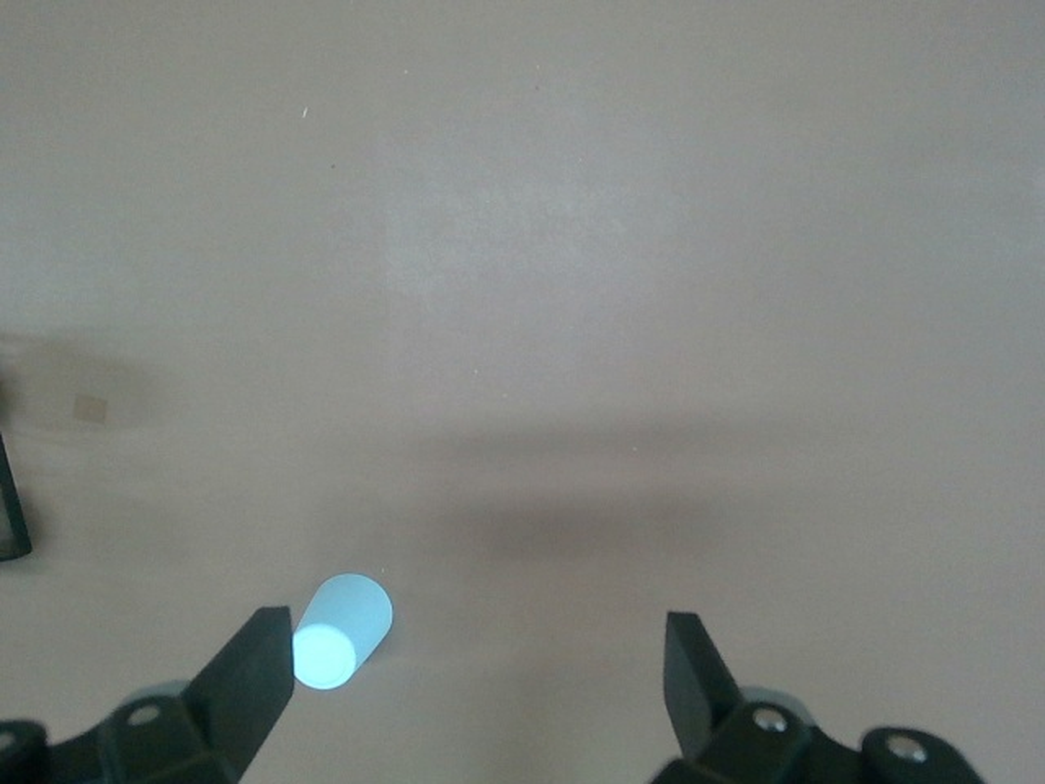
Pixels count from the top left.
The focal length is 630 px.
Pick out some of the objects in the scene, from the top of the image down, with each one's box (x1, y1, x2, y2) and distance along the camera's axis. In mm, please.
- black plastic object: [0, 436, 33, 560], 579 mm
- light blue cylinder: [292, 575, 394, 689], 522 mm

